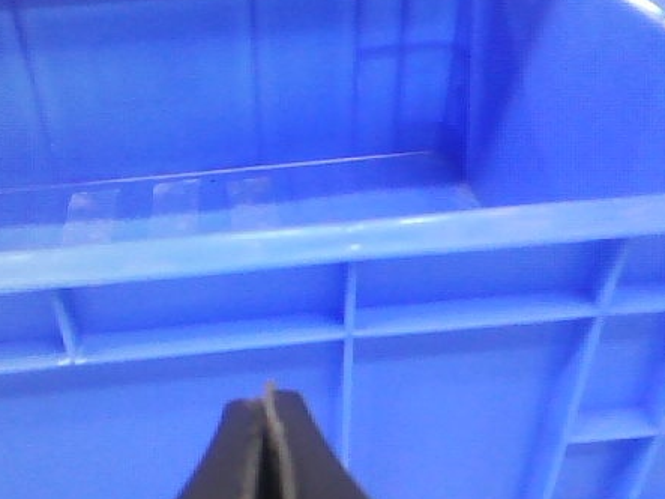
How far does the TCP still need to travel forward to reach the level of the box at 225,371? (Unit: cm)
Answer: 6.3 cm
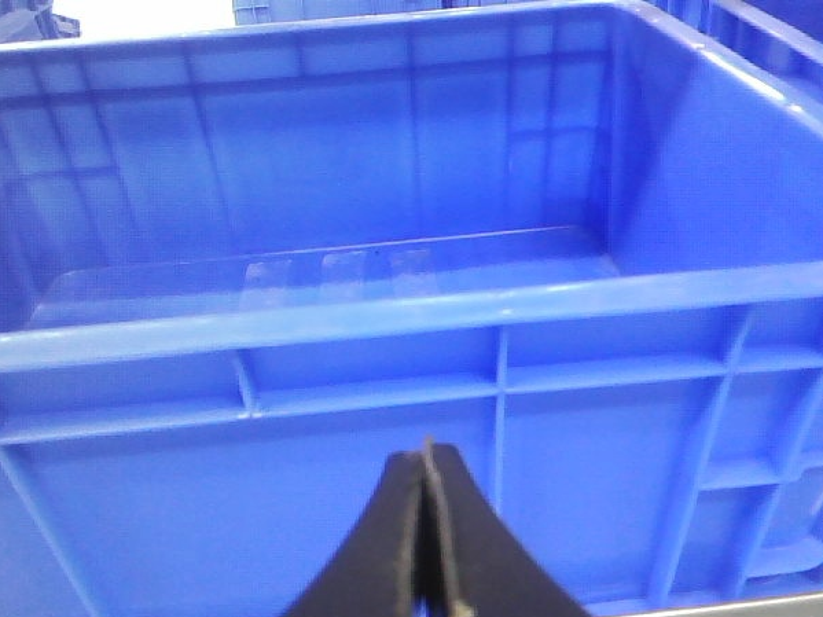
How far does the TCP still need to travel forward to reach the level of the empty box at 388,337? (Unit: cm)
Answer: 5.6 cm
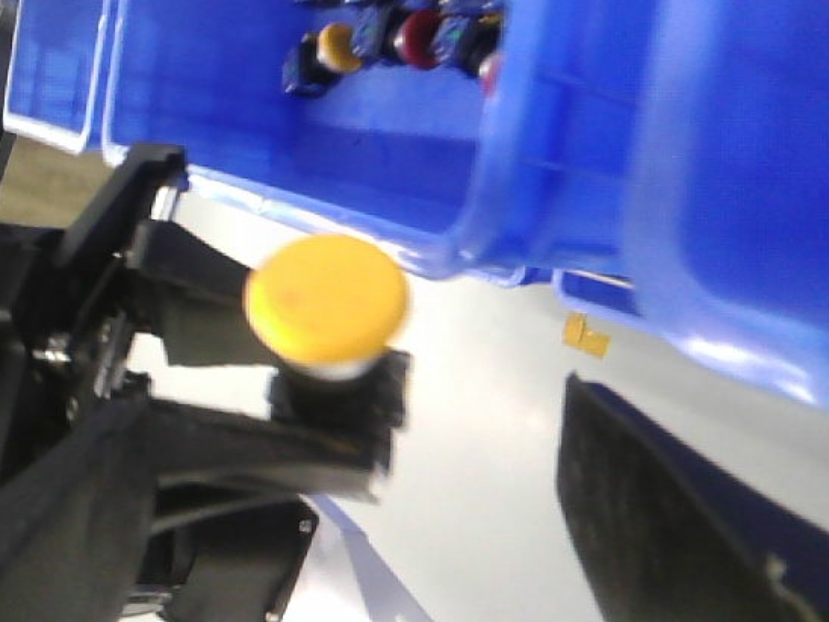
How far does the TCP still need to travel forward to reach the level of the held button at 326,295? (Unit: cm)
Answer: 5.8 cm
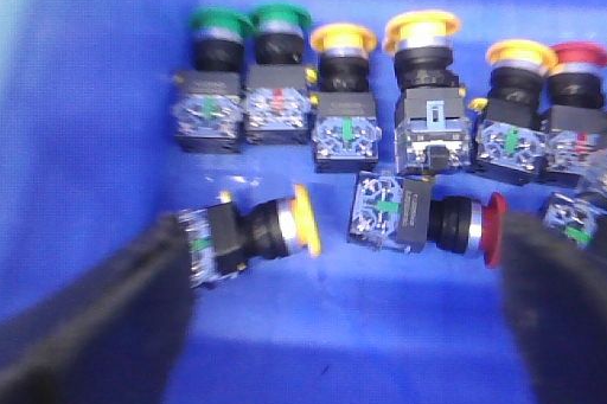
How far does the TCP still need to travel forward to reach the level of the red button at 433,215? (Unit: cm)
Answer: 15.1 cm
